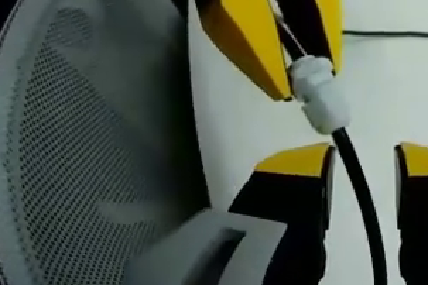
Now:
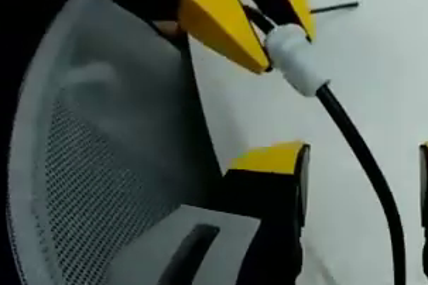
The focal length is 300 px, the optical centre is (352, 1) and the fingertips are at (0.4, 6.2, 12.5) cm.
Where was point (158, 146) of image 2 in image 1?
[139, 107]
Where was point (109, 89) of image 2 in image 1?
[100, 36]
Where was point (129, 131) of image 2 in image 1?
[112, 87]
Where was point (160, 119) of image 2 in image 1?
[144, 75]
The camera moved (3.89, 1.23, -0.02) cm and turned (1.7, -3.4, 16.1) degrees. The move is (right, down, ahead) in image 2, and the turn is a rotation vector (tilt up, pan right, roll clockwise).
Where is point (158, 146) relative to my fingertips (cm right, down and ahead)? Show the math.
Match in image 1: (139, 107)
Lens distortion: too large to triangulate
Estimated depth ≈ 22.4 cm
Right of the camera ≈ -19.0 cm
Down from the camera ≈ 14.2 cm
From the fingertips = (right, down, depth) - fingertips = (-19.0, 14.2, 22.4) - (0.4, 6.2, 12.5) = (-19.4, 8.0, 9.9) cm
Between the fingers? no
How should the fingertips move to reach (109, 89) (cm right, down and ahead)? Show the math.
Match in image 1: (100, 36)
Lens distortion: too large to triangulate
Estimated depth ≈ 20.9 cm
Right of the camera ≈ -23.4 cm
Down from the camera ≈ 8.5 cm
From the fingertips = (right, down, depth) - fingertips = (-23.4, 8.5, 20.9) - (0.4, 6.2, 12.5) = (-23.8, 2.3, 8.4) cm
Between the fingers? no
